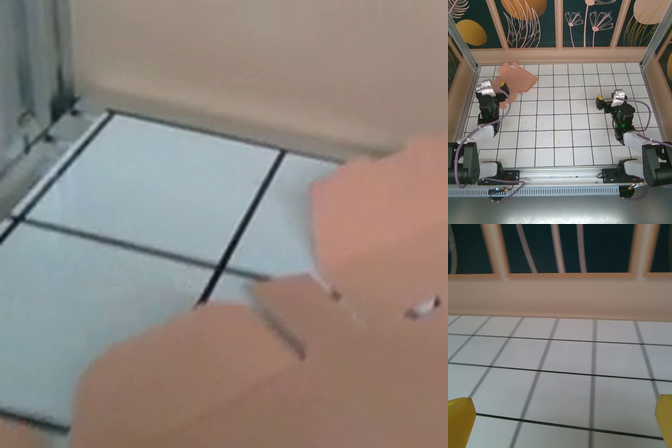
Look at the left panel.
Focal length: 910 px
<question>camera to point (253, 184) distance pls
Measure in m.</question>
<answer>0.475 metres</answer>
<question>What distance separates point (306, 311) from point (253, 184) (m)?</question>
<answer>0.094 metres</answer>
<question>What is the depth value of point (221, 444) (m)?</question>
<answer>0.353 metres</answer>
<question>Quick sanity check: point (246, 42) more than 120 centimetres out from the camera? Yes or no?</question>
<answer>no</answer>
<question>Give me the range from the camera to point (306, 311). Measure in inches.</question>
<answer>15.9 inches</answer>
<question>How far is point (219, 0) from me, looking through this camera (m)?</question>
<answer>0.503 metres</answer>
